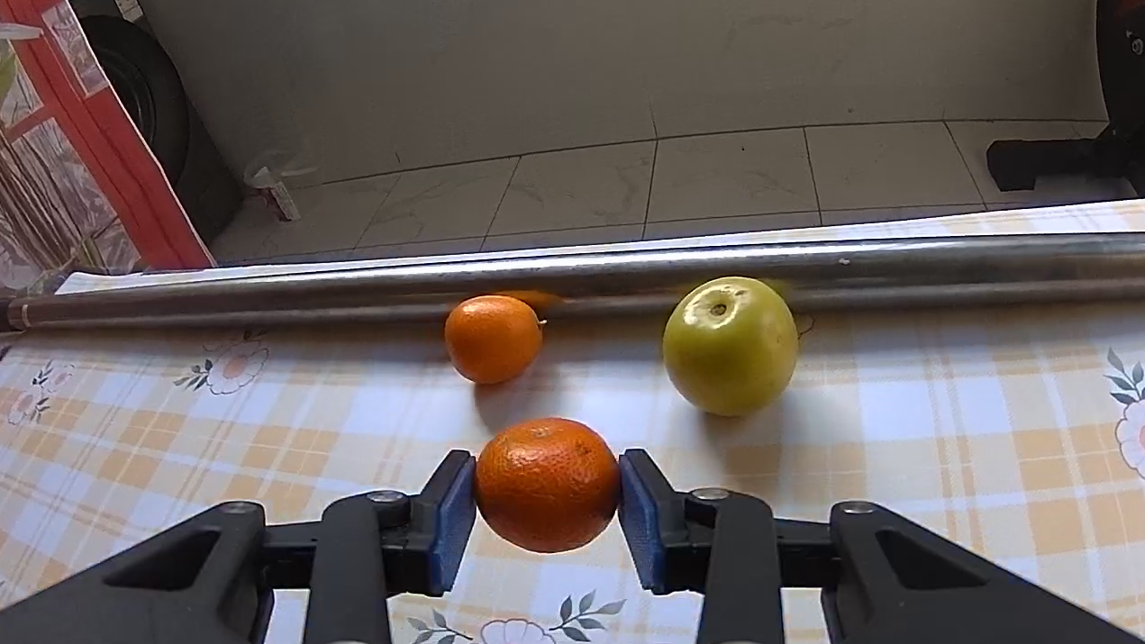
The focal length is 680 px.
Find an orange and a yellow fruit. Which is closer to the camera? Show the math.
Orange: at (544, 476), depth ≈ 12.2 cm
Yellow fruit: at (729, 341), depth ≈ 21.1 cm
Comparison: 12.2 < 21.1
Closer: orange
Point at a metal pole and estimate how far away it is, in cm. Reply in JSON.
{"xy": [979, 268], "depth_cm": 22.3}
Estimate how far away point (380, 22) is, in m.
1.262
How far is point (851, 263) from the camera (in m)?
0.242
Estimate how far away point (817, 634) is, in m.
0.162
